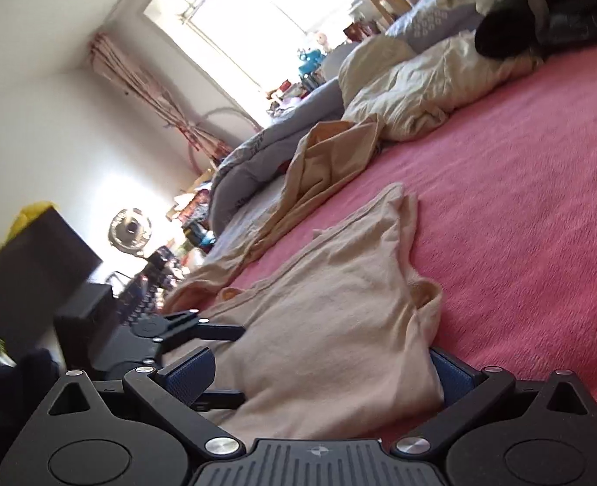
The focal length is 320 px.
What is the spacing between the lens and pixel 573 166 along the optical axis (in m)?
0.160

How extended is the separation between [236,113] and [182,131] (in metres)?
0.491

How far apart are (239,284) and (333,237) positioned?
0.756 ft

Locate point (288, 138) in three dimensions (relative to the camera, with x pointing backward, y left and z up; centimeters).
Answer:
(-109.1, 3.8, 36.0)

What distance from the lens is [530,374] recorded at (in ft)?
0.303

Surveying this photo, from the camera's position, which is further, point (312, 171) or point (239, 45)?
point (239, 45)

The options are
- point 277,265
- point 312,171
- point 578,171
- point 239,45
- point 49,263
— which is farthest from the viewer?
point 239,45

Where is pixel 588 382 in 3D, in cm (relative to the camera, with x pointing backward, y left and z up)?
(-7.0, -9.9, -4.5)

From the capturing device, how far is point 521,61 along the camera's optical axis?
34.4 centimetres

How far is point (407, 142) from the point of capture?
478 millimetres

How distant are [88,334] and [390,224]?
0.897ft

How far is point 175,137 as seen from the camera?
269.3 cm

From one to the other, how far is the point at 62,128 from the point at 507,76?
273.6 cm

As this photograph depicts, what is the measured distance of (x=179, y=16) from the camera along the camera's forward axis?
2.586 metres

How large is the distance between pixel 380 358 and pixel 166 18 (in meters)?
3.359

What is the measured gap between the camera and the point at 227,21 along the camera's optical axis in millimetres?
2683

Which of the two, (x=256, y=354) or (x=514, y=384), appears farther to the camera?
(x=256, y=354)

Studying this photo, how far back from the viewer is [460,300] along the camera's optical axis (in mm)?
156

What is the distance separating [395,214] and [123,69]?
2.955m

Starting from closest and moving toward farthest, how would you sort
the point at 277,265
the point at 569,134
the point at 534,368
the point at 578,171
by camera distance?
1. the point at 534,368
2. the point at 578,171
3. the point at 569,134
4. the point at 277,265

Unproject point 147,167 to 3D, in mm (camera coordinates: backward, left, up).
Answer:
(-2468, 1259, 645)

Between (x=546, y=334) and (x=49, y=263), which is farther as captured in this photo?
(x=49, y=263)

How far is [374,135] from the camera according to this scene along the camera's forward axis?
0.515 m
